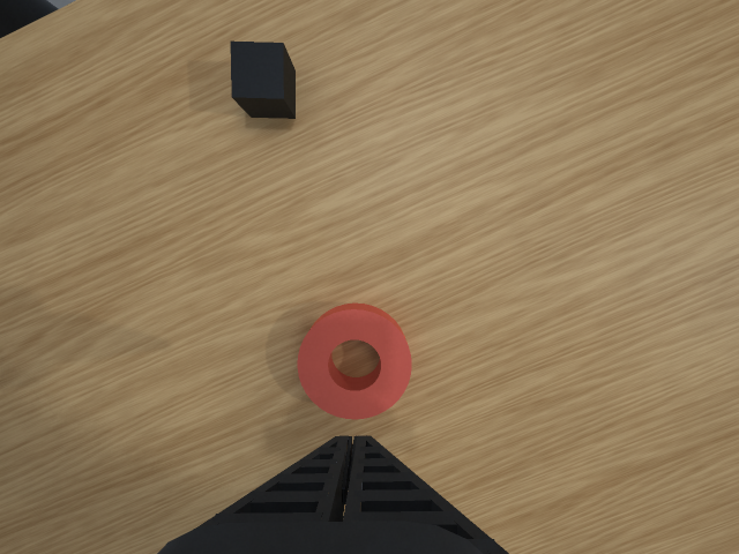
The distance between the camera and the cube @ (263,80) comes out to 16.4 centimeters.
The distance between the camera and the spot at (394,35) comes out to 18.6 centimeters.
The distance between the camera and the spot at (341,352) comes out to 20.9 centimeters.
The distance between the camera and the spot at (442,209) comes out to 19.8 centimeters.
